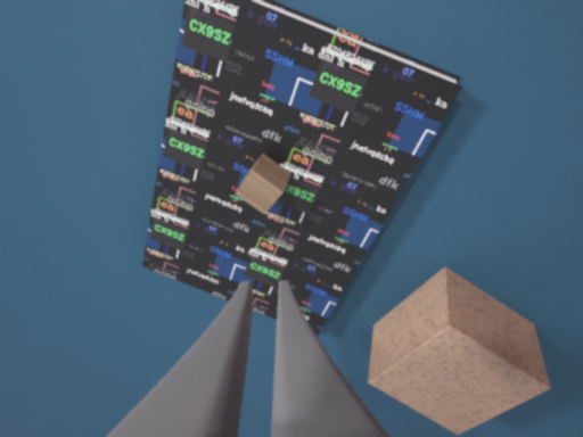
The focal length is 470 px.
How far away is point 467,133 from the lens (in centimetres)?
24.8

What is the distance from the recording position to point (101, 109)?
0.948ft

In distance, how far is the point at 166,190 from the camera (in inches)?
11.66

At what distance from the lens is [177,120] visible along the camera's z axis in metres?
0.265

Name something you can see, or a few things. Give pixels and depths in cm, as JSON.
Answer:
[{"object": "cube", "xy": [263, 183], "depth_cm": 25.3}, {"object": "book", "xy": [304, 122], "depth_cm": 24.9}, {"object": "box", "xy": [457, 354], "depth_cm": 27.1}]

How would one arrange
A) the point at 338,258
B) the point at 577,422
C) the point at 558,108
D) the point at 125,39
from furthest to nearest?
the point at 577,422
the point at 338,258
the point at 125,39
the point at 558,108

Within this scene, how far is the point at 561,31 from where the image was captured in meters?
0.211

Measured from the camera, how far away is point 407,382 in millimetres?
296

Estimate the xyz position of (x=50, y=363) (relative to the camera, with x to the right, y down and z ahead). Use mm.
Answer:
(-247, 149, 480)

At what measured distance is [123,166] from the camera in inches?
12.25

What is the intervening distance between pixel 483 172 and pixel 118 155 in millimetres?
225

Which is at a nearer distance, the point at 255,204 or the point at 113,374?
the point at 255,204

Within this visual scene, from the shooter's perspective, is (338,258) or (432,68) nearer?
(432,68)

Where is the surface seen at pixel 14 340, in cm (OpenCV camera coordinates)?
(-27.8, 12.3, 47.0)

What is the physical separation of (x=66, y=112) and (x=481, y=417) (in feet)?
1.073

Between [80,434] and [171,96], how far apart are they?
482 mm

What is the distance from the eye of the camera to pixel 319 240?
29.3cm

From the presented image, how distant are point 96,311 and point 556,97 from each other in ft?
1.242
